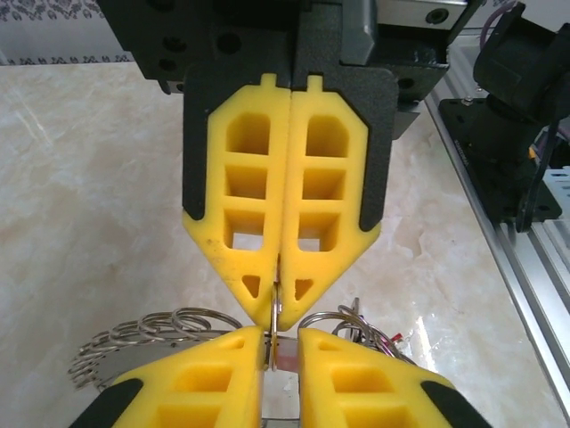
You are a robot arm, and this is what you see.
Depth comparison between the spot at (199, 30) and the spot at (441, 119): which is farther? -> spot at (441, 119)
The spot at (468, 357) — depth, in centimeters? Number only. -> 27.2
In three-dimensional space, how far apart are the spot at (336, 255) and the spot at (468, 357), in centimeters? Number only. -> 24.7
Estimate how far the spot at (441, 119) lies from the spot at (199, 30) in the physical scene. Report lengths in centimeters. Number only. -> 43.4
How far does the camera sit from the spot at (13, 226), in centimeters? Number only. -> 36.5
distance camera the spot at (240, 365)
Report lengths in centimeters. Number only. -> 7.0
